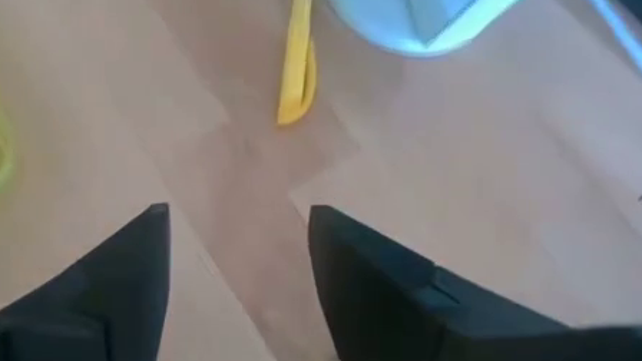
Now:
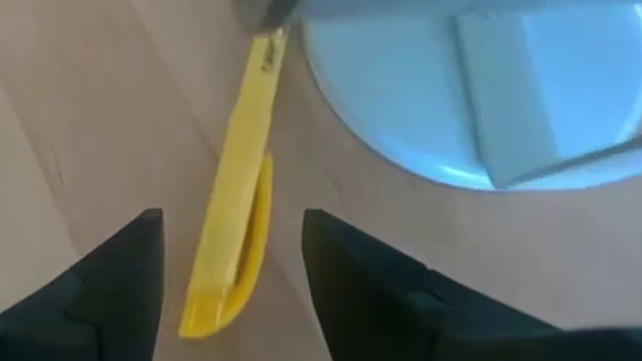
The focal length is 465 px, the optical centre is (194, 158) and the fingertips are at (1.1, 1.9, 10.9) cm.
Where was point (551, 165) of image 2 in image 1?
[448, 21]
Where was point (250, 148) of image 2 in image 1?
[302, 32]
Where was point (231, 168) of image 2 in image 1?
[294, 41]
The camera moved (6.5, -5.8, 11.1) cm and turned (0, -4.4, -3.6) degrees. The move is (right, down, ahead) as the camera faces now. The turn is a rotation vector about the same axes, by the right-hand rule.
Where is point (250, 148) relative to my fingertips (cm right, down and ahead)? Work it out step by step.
Match in image 1: (302, 32)
Lens distortion: small
With the camera's turn undone = (302, 32) rotated by (0, 4.4, 3.6) degrees = (348, 38)
Disparity in y = 38 - 148 = -110 px
Pixels from centre = 38 - 158 = -120 px
Depth = (focal length · move down - pixels from centre · move ahead) / disparity = (465 · (-5.8) - (-120) · 11.1) / (-110) = (-2697 - (-1332)) / (-110) = -1365 / (-110) = 12.4 cm
Right of the camera = (x - centre x) · depth / focal length = (250 - 194) · 12.4 / 465 = 1.5 cm
Down from the camera = (y - centre y) · depth / focal length = (148 - 158) · 12.4 / 465 = -0.3 cm
Offset = (right, down, depth) - fingertips = (1.5, -0.3, 12.4) - (1.1, 1.9, 10.9) = (0.4, -2.2, 1.5) cm
Is that point where the fingertips would close? no
